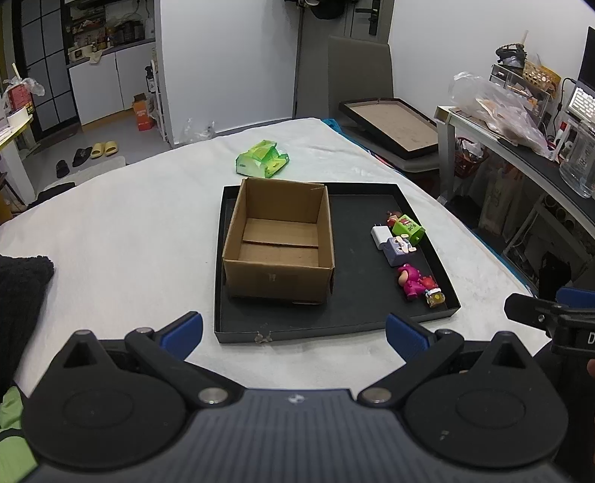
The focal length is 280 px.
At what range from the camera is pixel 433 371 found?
0.066 meters

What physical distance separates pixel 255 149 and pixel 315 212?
0.266m

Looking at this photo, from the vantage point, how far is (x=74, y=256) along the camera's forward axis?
1.543ft

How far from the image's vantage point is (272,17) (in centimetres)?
133.5

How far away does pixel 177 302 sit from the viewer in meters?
0.421

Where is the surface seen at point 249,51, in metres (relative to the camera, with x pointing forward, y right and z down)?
(1.451, -0.298, -1.205)

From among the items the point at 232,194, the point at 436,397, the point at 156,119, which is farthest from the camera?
the point at 156,119

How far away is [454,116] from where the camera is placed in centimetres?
56.7

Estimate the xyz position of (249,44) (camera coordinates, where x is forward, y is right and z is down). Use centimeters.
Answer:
(141.6, -29.3, -123.8)

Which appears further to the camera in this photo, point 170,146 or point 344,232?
point 170,146

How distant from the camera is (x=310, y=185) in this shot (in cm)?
49.7

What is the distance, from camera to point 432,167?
88.1 centimetres

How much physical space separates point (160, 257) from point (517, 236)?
3.482 feet

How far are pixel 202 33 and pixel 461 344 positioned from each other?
178.9cm

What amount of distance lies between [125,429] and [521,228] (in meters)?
1.060

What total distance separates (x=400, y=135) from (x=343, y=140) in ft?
0.882

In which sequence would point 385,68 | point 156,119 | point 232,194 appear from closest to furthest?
point 232,194, point 385,68, point 156,119

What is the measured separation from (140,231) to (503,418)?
628 millimetres

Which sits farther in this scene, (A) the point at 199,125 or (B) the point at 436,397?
(A) the point at 199,125

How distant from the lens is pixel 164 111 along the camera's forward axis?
5.020 ft

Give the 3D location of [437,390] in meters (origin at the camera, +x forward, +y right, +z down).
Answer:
(0.056, 0.035, 0.037)

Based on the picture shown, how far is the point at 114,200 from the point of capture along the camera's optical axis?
603mm

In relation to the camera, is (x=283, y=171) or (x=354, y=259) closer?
(x=354, y=259)
